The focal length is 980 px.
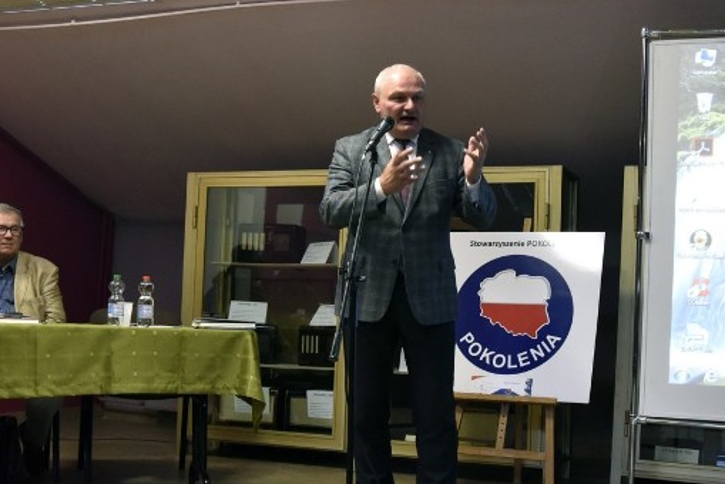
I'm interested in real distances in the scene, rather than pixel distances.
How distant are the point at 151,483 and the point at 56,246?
2887 mm

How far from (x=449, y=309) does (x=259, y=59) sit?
238 cm

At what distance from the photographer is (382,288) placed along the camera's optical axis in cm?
302

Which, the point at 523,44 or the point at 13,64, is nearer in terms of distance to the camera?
the point at 523,44

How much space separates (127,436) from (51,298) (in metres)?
1.77

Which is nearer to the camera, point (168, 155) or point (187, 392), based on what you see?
point (187, 392)

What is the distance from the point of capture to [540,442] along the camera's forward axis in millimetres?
4379

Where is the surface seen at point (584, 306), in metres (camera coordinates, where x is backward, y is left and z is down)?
(-3.97, -0.91, 0.27)

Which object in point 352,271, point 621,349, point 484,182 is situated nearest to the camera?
point 352,271

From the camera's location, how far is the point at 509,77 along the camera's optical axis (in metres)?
4.64

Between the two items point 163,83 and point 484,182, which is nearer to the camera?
point 484,182

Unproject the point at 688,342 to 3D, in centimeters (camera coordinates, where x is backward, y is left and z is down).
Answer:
(-333, -113, 35)

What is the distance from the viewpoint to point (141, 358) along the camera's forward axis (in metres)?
3.41

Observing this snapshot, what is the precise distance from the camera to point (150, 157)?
238 inches

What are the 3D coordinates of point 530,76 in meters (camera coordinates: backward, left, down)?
(-4.61, -0.79, -0.78)

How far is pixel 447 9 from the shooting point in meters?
4.31

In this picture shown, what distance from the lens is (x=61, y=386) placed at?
330 cm

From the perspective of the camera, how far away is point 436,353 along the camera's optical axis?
10.0ft

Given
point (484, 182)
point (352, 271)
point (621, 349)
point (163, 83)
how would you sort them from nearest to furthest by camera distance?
point (352, 271) → point (484, 182) → point (621, 349) → point (163, 83)

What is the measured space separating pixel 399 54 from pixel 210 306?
1.77 meters

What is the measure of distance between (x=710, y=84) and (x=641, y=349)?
952mm

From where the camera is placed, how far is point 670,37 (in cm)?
341

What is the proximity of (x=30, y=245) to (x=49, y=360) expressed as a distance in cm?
328
